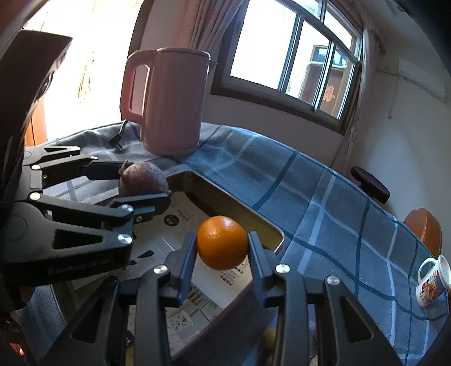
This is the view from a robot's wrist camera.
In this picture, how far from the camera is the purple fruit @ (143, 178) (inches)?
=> Depth: 5.1 inches.
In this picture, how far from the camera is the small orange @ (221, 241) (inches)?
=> Depth: 4.0 inches.
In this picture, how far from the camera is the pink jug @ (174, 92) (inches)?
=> Depth: 11.0 inches.
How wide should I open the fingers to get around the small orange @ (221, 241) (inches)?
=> I'd say 1.3 inches.
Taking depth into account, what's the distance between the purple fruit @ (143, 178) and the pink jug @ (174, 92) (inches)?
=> It comes to 9.3 inches.
